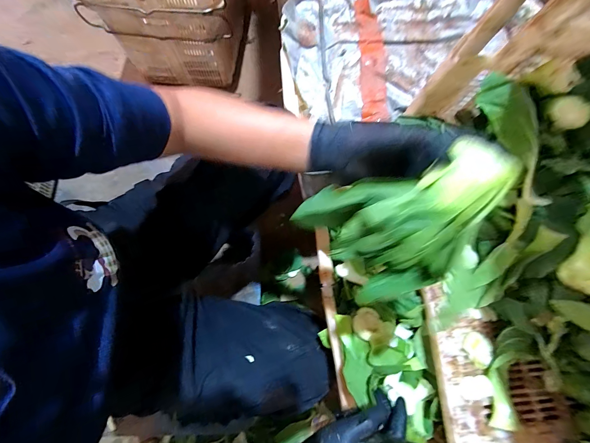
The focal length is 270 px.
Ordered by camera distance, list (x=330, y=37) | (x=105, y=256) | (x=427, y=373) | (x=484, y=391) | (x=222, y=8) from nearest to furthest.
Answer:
(x=105, y=256), (x=484, y=391), (x=427, y=373), (x=330, y=37), (x=222, y=8)

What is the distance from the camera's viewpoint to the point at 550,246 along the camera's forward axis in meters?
0.388

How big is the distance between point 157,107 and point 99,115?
0.072 meters

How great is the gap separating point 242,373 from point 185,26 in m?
1.103

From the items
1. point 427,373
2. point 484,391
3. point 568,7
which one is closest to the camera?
point 568,7

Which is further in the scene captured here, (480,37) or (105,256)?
(480,37)

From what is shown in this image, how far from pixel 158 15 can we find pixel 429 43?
86.5cm

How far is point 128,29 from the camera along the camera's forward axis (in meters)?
0.999

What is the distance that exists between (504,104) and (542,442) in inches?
19.82

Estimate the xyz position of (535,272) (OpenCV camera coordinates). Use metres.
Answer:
(0.359, 0.076, 0.406)

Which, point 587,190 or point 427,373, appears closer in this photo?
point 587,190

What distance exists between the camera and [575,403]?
17.28 inches

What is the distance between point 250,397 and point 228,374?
5.8 centimetres

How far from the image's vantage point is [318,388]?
53.4 centimetres

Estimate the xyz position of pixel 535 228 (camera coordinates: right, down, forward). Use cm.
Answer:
(35.2, 1.0, 39.8)

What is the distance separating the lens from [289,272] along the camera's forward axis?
98.3cm

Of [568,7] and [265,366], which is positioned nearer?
[568,7]

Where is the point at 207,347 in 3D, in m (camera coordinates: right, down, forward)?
(-0.152, 0.219, 0.474)

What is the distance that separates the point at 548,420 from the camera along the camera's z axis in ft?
1.409

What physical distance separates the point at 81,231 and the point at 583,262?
0.544 metres

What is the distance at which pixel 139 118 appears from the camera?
0.268 meters

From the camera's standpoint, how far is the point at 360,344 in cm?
43.9

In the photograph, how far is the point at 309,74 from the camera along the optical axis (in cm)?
66.7
